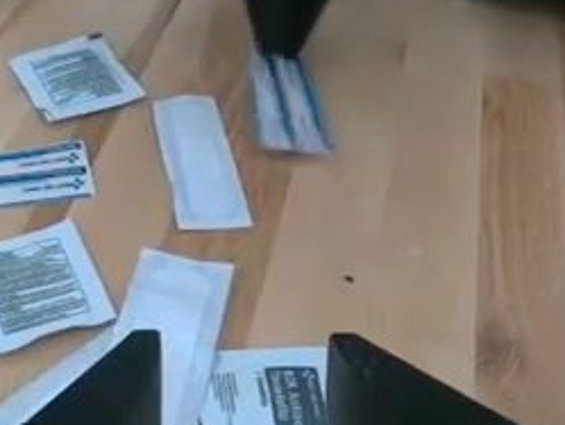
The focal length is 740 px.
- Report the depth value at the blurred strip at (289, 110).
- 38.3 cm.
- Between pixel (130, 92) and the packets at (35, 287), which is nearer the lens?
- The packets at (35, 287).
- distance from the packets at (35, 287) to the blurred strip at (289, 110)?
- 16.5 cm.
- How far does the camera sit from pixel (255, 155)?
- 35.7 cm.
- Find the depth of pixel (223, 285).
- 29.9 cm.
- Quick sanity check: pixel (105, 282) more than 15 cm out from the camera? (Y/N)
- Y.
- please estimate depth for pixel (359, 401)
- 9.2 cm.
